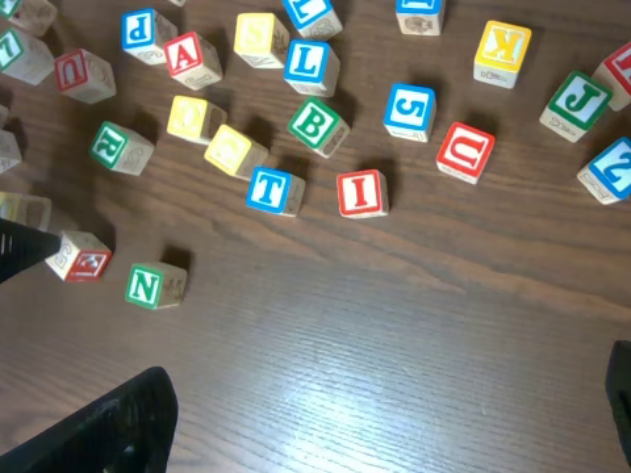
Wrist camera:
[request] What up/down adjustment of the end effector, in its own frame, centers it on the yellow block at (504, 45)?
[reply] Up by 0.068 m
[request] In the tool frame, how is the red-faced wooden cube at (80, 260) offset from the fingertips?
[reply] Left by 0.242 m, down by 0.092 m, forward by 0.231 m
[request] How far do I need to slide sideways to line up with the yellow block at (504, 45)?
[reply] Right by 0.083 m
